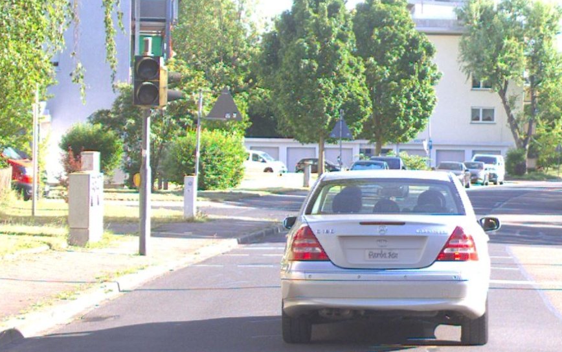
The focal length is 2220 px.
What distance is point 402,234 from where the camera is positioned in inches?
662

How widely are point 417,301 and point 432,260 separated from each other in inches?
13.0

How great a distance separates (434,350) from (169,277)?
1161cm

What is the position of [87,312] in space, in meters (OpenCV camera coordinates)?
(-1.93, 1.35, 22.27)

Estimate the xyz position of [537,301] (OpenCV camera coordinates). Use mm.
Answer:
(2835, 1379, 24396)

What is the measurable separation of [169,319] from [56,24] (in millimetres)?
11339

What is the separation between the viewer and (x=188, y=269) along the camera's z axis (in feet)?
98.9

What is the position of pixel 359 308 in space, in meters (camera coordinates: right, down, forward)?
(0.59, 0.99, 16.77)

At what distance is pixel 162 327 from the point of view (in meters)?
20.8

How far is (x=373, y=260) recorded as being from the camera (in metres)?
16.9

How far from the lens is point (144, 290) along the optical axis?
25.7 m

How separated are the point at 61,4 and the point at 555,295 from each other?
9398 mm

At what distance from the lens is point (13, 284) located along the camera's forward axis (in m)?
24.5

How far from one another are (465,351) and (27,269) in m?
10.7

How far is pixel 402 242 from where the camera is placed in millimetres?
16762

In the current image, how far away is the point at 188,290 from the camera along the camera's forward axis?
2572cm

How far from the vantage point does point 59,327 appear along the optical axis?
2070 centimetres

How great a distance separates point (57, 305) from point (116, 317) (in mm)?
589
